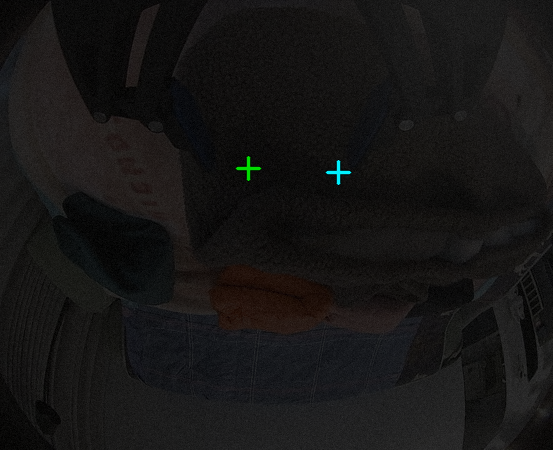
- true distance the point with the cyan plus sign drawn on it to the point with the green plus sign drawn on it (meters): 0.054
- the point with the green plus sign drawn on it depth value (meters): 0.120
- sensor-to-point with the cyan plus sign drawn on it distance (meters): 0.123
